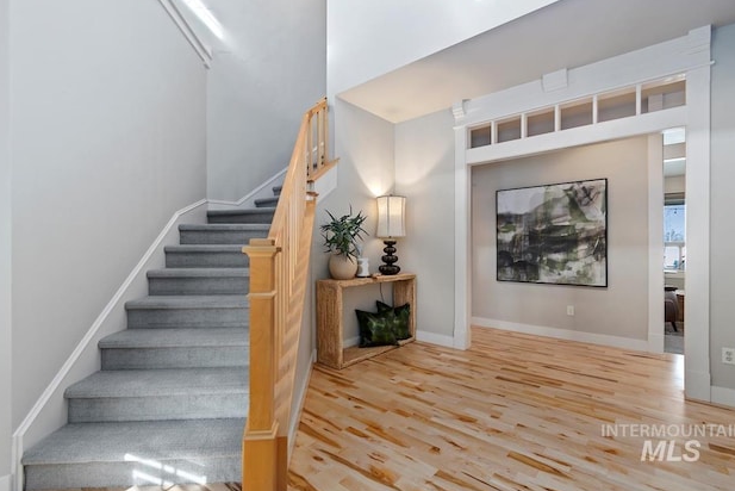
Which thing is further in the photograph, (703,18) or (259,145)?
(259,145)

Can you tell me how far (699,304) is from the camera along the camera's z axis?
7.61 ft

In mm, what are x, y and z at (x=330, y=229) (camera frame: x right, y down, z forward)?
(-350, -153, 3191)

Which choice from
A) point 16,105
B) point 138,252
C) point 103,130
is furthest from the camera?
point 138,252

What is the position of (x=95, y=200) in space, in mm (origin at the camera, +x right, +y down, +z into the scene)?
(-1604, -264, 1988)

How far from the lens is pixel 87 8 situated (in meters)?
1.93

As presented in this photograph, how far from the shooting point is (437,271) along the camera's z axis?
12.2 ft

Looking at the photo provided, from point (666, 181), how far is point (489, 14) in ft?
17.5

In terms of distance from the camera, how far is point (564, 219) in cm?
391

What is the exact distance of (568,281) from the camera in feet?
12.8

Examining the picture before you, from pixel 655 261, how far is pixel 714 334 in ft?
4.25

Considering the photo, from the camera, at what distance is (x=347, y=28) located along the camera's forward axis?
3.23 meters

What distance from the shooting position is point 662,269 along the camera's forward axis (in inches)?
134

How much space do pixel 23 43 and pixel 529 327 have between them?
191 inches

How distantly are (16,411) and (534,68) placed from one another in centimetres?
386

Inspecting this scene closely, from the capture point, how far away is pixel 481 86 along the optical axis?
3.11 meters

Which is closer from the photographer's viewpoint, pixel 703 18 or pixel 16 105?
pixel 16 105

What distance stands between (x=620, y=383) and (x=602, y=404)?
52 centimetres

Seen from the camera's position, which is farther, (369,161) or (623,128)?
(369,161)

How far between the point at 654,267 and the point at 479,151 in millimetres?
2101

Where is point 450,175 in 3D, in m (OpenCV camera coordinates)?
(0.89, -0.75, 3.60)

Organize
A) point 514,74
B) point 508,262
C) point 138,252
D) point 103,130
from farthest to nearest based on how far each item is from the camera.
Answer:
point 508,262
point 514,74
point 138,252
point 103,130

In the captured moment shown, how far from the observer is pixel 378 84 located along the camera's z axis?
10.1 feet
